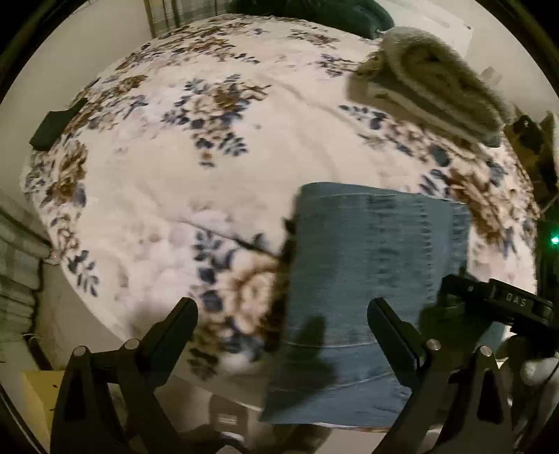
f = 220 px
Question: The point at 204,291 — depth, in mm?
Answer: 224 millimeters

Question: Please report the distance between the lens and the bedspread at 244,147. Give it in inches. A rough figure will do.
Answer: 10 inches

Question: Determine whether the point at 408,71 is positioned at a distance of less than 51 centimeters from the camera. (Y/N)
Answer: Y

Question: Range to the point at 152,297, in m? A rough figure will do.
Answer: 0.22 meters

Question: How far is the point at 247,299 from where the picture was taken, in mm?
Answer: 223 millimeters

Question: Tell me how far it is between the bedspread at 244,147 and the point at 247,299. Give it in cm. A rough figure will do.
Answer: 19 centimeters

